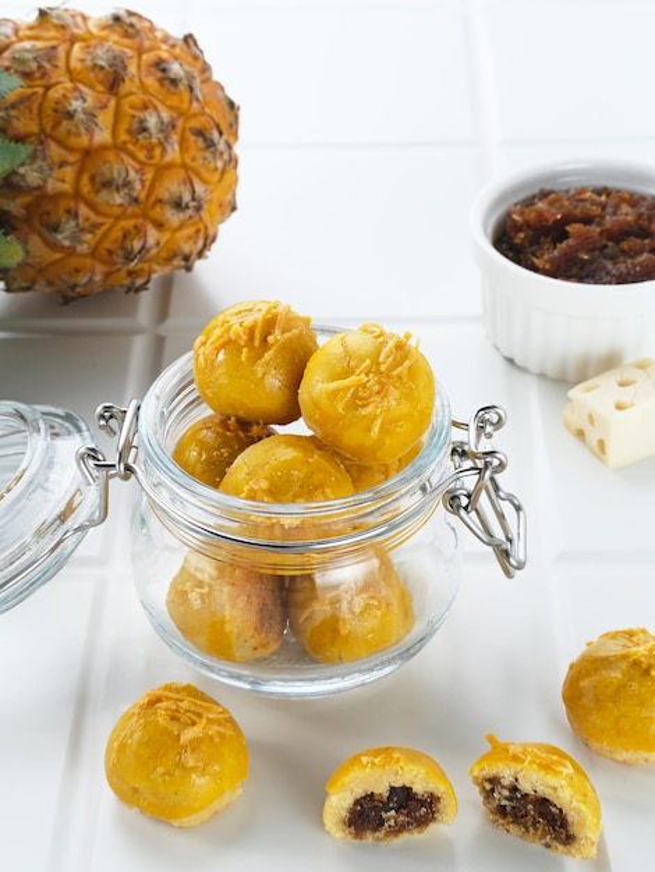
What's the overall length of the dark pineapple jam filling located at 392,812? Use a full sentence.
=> The longest side of the dark pineapple jam filling located at 392,812 is approximately 2.2 cm.
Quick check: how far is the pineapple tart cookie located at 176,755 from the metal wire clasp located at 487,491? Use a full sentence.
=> Measured point to point, the pineapple tart cookie located at 176,755 and the metal wire clasp located at 487,491 are 10.2 cm apart.
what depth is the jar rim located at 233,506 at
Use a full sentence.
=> The camera is separated from the jar rim located at 233,506 by 46.5 cm.
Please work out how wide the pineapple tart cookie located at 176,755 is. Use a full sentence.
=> The breadth of the pineapple tart cookie located at 176,755 is about 3.3 cm.
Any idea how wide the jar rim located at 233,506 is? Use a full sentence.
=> Side to side, the width of the jar rim located at 233,506 is about 7.3 cm.
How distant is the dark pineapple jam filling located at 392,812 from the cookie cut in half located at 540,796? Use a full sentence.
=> The real-world distance between the cookie cut in half located at 540,796 and the dark pineapple jam filling located at 392,812 is approximately 3.5 cm.
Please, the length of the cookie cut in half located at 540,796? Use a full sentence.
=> Lengthwise, the cookie cut in half located at 540,796 comes in at around 3.4 cm.
